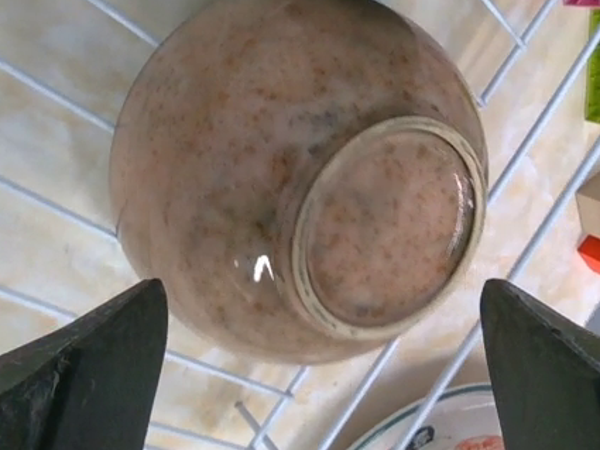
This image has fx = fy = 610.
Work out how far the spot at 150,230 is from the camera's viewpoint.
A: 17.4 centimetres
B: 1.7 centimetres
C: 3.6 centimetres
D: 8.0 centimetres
A

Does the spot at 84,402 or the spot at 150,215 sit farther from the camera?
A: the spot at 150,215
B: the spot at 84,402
A

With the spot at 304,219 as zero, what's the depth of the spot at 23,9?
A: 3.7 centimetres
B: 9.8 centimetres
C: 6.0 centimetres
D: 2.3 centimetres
A

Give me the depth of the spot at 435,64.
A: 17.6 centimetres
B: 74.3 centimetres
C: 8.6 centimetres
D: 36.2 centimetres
A

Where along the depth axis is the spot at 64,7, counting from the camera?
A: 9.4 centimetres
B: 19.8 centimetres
B

